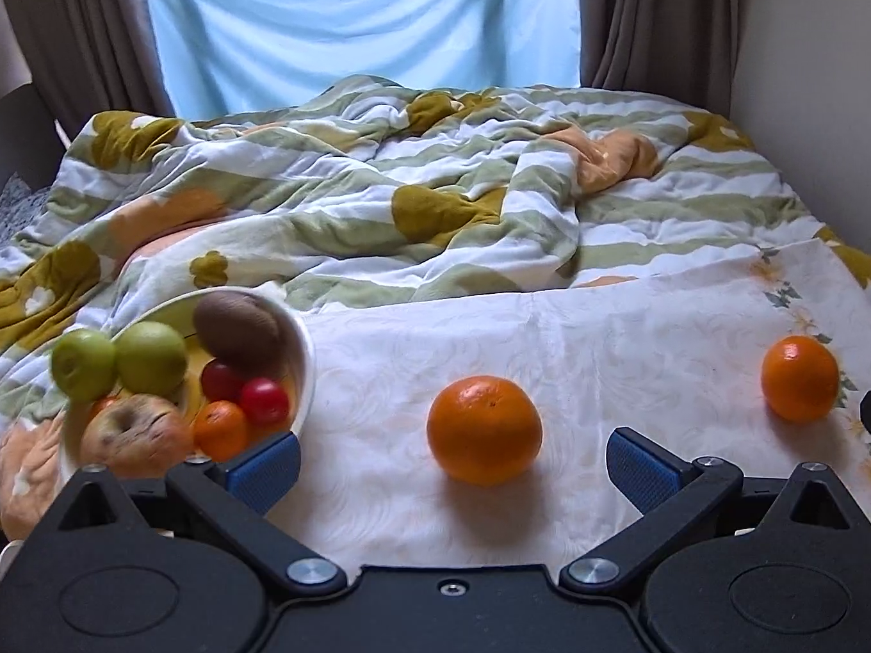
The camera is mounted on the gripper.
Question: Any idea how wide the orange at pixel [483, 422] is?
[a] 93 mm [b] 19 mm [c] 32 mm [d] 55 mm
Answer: d

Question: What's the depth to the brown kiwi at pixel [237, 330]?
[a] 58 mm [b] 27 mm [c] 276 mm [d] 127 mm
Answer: c

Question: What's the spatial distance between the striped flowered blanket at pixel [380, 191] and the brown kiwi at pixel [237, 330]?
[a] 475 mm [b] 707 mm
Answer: a

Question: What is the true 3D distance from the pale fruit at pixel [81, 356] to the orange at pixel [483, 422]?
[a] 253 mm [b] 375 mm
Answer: a

